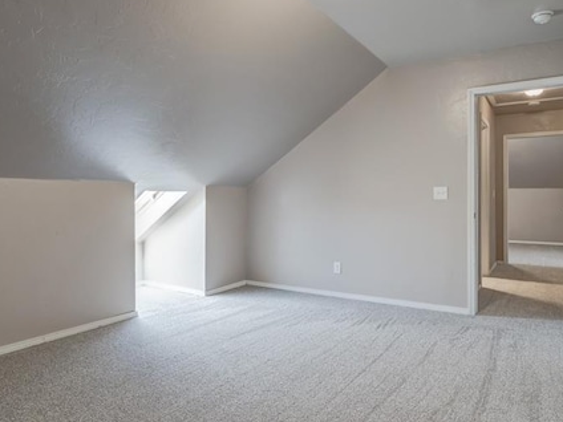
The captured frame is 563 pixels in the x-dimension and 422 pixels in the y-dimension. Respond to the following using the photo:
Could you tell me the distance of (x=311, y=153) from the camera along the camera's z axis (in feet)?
14.9

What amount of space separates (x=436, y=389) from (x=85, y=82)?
250cm

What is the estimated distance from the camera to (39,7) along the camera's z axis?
1867mm

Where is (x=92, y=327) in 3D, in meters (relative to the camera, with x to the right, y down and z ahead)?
(-1.46, 0.89, 3.34)

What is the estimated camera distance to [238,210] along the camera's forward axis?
4.90m

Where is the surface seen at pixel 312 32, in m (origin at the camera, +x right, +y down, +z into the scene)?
(0.22, -1.27, 3.07)

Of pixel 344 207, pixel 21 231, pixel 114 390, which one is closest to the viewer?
pixel 114 390

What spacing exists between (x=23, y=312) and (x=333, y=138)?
306 centimetres

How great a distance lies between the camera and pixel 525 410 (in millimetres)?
2105

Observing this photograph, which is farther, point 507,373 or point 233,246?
point 233,246

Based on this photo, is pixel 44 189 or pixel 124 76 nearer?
pixel 124 76

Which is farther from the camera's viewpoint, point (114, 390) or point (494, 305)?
point (494, 305)

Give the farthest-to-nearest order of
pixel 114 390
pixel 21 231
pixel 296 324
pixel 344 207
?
pixel 344 207 > pixel 296 324 > pixel 21 231 > pixel 114 390

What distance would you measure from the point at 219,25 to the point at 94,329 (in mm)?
2399

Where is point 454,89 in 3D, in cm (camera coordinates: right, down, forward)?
(150, -106, 381)

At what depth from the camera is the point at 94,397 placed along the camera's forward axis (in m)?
2.19

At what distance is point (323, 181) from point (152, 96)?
218 cm

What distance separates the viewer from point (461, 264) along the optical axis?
3815 mm

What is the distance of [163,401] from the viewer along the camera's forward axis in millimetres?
2149

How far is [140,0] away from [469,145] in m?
2.86

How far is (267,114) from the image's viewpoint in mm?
3765

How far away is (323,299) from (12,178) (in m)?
2.88

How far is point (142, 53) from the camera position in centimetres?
241
